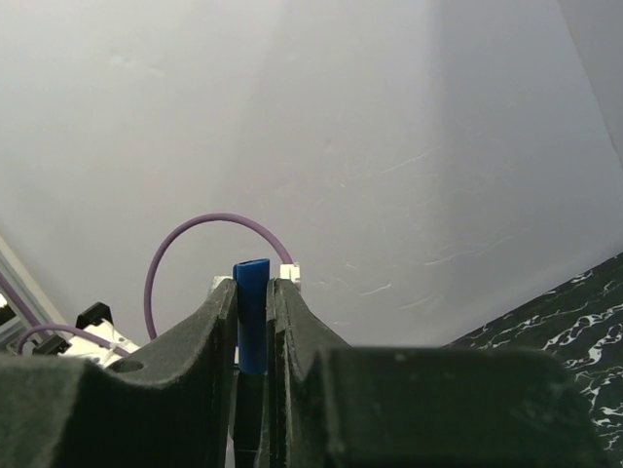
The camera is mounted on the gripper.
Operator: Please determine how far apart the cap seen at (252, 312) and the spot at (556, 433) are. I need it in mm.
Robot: 123 mm
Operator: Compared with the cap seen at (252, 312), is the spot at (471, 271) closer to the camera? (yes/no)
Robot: no
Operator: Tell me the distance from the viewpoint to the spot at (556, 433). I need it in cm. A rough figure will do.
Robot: 3 cm
